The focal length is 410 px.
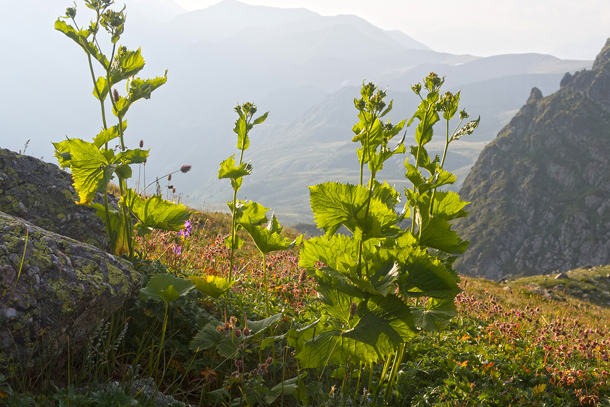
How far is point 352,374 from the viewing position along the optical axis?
3647 mm

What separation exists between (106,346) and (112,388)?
801 mm

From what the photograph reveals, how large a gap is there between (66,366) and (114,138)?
1.97 metres

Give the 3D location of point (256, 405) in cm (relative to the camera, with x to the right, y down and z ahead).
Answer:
(-42, 177, 360)

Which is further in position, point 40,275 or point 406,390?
point 406,390

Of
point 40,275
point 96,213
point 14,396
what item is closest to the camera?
point 14,396

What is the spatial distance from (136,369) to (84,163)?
1829mm

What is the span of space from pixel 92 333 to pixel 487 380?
147 inches

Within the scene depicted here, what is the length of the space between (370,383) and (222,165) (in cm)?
227

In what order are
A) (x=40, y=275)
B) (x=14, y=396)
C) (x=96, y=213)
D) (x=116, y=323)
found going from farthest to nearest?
(x=96, y=213), (x=116, y=323), (x=40, y=275), (x=14, y=396)

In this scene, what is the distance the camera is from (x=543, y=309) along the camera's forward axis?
10.7 metres

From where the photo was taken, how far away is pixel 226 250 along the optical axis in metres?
6.56

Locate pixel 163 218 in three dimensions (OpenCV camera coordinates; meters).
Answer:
(-1.46, 0.15, 4.27)

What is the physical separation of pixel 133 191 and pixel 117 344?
1.62 meters

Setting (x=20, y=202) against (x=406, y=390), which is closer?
(x=406, y=390)

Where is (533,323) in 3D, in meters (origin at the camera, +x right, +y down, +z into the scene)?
(3.78, 1.99, 6.59)

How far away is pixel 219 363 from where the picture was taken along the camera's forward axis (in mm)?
3763

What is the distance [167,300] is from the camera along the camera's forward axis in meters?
3.37

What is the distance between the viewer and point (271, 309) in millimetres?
4832

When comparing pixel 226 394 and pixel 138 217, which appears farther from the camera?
pixel 138 217

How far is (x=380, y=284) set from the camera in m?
2.69

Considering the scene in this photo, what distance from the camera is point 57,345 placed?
309cm

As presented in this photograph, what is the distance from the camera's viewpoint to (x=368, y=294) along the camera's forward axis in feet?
8.94
